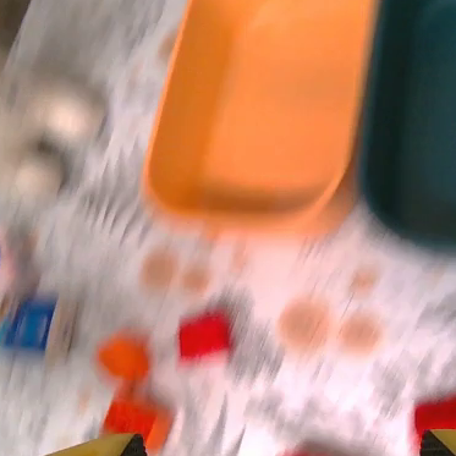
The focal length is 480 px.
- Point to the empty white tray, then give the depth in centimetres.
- I can't spot any empty white tray.
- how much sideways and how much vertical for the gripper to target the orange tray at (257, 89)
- Left: 1.7 cm; up: 4.0 cm.
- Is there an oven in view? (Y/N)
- N.
